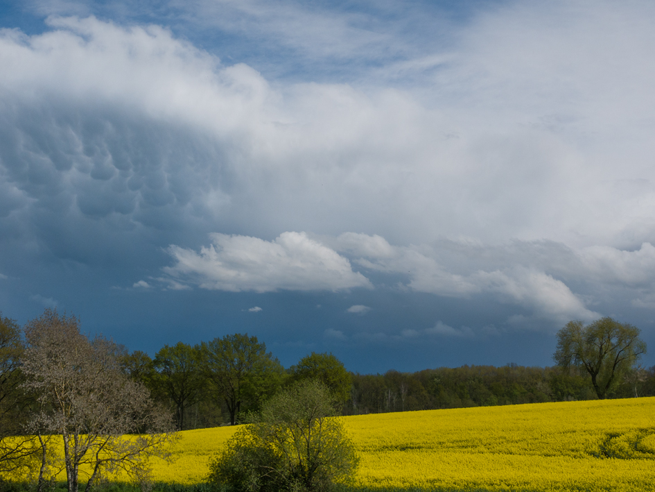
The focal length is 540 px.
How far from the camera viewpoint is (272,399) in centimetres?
3391

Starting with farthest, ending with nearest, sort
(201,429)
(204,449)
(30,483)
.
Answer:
(201,429) → (204,449) → (30,483)

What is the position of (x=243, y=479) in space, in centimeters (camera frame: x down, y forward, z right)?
(1342, 3183, -499)

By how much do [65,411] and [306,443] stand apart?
1517cm

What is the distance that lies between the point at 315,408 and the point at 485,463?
1191 cm

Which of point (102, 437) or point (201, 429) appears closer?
point (102, 437)

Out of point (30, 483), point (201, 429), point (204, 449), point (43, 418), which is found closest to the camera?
point (43, 418)

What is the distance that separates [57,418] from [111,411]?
3.91 meters

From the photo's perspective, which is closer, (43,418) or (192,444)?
(43,418)

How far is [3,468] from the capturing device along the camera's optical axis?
33441 mm

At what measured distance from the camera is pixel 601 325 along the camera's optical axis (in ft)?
281

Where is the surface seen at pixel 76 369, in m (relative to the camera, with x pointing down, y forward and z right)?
(8.03, 33.97, -16.32)

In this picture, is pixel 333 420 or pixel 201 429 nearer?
pixel 333 420

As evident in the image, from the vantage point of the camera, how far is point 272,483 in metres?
31.9

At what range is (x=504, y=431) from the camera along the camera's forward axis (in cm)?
4403

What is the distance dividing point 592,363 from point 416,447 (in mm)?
53331

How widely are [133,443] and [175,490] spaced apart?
4.27 meters

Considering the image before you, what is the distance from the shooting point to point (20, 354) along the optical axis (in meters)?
32.7

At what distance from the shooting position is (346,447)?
32362 millimetres

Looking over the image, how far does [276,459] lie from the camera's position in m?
32.3

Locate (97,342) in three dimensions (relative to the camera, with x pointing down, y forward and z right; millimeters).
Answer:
(6775, 36723, -16156)

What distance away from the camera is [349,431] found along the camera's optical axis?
51.4 meters

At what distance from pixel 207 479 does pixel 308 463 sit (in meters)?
8.95
